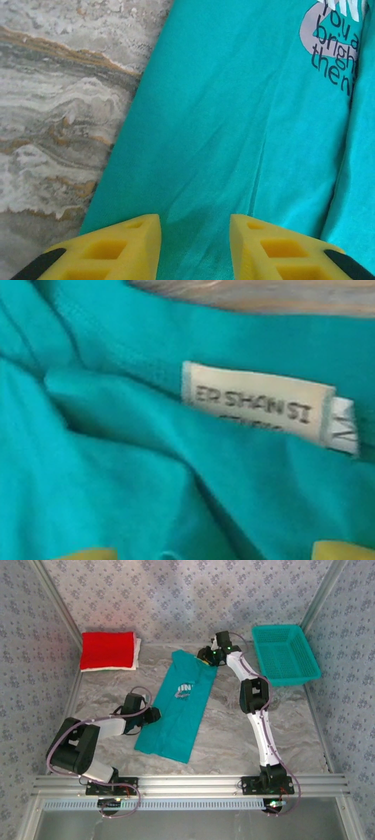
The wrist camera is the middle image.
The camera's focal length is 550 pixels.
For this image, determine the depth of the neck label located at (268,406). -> I'd estimate 11.6 centimetres.
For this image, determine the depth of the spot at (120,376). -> I'd estimate 14.7 centimetres.
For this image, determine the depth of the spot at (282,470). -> I'd estimate 11.1 centimetres.
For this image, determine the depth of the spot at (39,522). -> I'd estimate 18.2 centimetres.
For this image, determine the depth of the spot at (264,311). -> I'd estimate 11.8 centimetres.
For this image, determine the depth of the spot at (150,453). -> I'd estimate 13.8 centimetres.
